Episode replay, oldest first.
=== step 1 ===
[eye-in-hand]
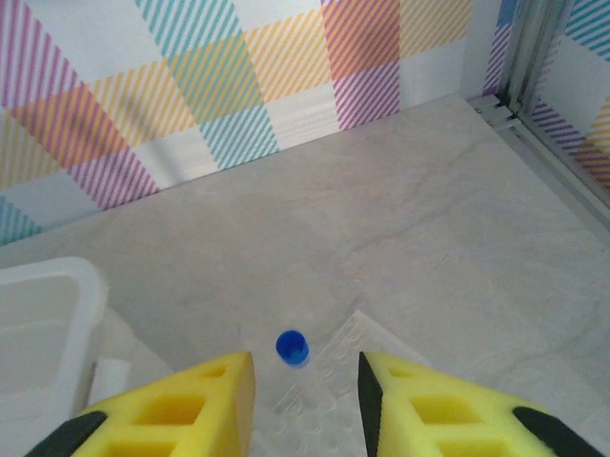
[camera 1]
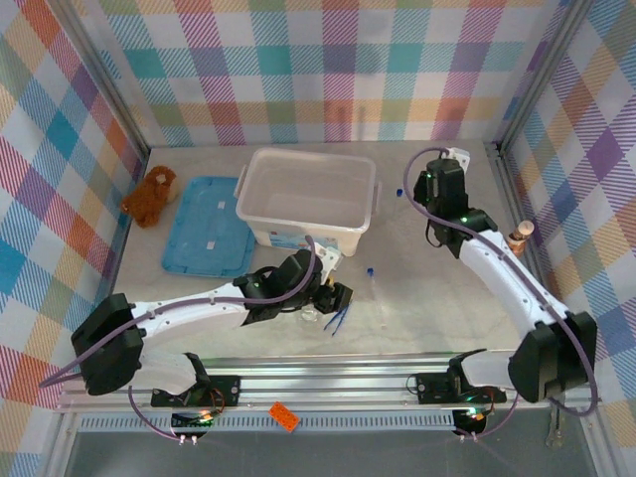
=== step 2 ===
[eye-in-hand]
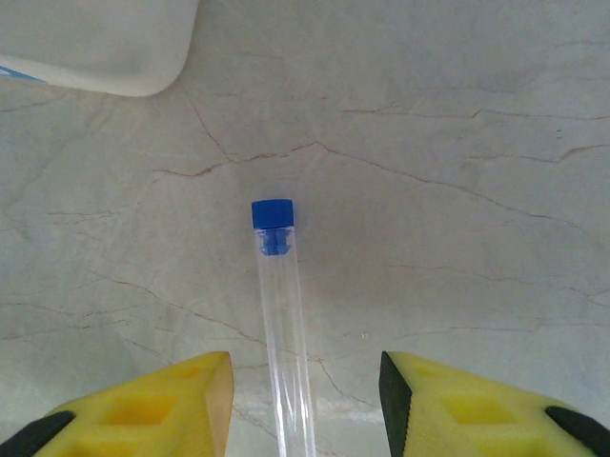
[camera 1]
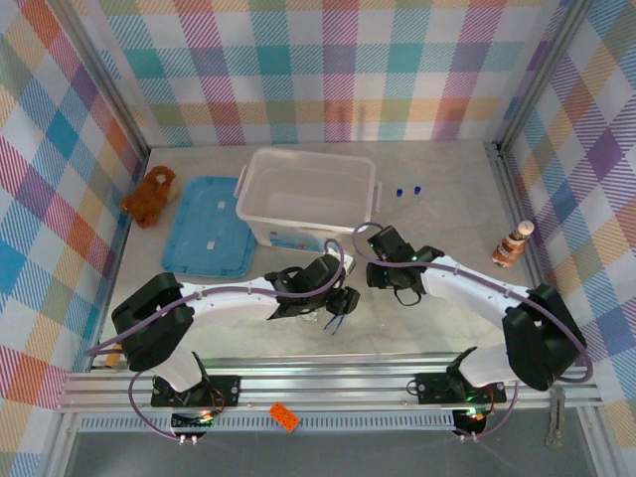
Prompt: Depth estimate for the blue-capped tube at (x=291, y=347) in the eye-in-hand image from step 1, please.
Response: It's 0.195 m away.

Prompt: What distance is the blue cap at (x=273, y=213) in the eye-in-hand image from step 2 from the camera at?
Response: About 0.138 m from the camera.

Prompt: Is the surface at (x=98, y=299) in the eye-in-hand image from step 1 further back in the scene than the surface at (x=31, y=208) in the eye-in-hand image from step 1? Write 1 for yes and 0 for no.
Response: 0

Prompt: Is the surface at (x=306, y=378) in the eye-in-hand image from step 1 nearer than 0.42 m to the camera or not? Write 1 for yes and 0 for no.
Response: 1

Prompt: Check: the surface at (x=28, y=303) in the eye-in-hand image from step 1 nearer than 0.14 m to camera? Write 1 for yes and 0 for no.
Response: 0

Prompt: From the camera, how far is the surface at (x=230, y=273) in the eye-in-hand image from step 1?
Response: It's roughly 0.417 m from the lens.

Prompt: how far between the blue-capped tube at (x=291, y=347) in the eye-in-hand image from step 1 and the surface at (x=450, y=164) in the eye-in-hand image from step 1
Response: approx 0.345 m

